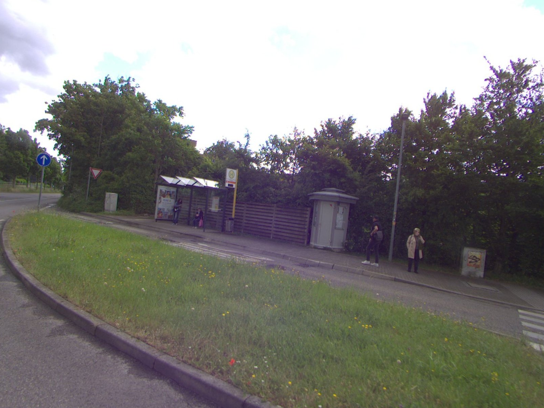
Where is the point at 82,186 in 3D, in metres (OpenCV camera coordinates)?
(-16.54, -1.50, 29.13)

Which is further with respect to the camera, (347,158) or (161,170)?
(161,170)

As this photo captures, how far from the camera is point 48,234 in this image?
8.92 metres

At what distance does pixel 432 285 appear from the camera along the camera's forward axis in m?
10.5

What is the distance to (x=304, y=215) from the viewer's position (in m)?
16.6

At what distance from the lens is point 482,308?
8322 millimetres

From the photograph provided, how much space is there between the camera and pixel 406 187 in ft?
51.3

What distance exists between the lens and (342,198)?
14938mm

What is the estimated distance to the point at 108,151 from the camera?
27.8m

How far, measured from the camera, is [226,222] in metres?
19.7

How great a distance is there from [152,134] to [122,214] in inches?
240

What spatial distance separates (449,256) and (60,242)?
15.5m

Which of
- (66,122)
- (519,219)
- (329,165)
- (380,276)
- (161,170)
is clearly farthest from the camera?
(66,122)

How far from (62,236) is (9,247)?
4.11 feet

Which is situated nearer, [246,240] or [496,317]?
[496,317]

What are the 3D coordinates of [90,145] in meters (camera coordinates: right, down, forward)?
(-16.12, -4.98, 29.70)

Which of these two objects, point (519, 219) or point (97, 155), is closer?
point (519, 219)

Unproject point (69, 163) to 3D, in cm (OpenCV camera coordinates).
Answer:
(-2125, -407, 3501)

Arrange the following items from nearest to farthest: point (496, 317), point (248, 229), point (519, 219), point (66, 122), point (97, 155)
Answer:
point (496, 317) < point (519, 219) < point (248, 229) < point (97, 155) < point (66, 122)

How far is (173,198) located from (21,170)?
52073mm

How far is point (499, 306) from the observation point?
9.09 m

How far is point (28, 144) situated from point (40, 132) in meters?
31.7

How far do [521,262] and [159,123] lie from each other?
22.7 meters
